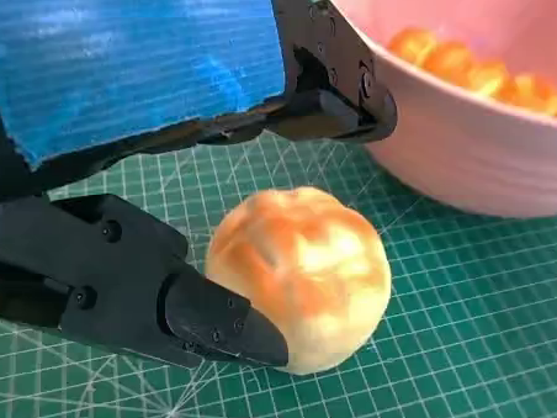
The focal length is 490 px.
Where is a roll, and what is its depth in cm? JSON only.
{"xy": [298, 278], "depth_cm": 16.2}
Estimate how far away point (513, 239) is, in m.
0.250
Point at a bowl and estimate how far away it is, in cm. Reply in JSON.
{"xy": [520, 174], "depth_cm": 18.0}
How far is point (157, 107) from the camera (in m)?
0.063
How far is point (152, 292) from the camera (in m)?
0.090
